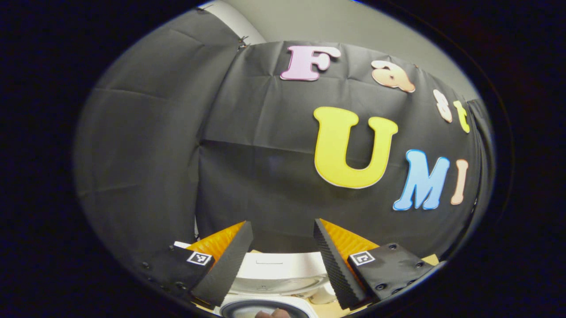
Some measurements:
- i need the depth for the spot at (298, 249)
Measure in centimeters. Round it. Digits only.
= 42
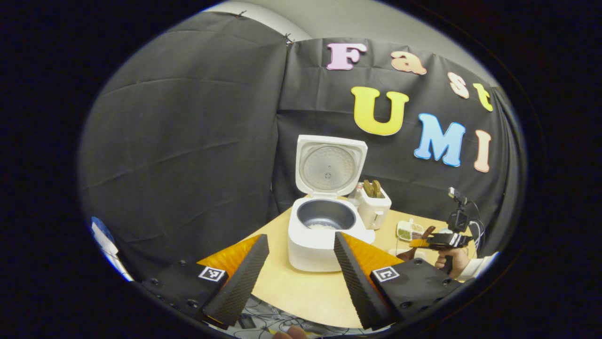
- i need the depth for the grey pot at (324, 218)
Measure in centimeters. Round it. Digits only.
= 61
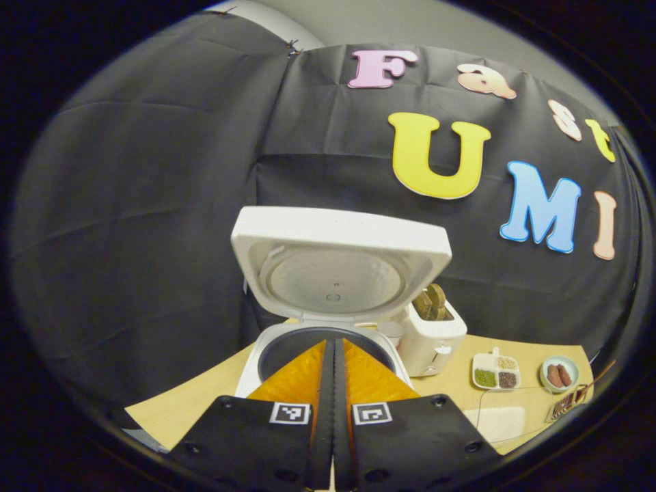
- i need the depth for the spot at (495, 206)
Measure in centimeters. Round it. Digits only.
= 56
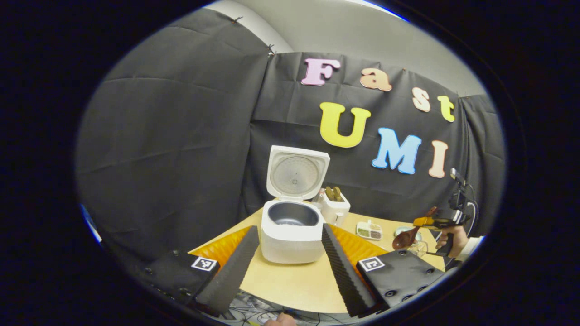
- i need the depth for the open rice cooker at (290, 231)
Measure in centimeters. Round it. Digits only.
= 39
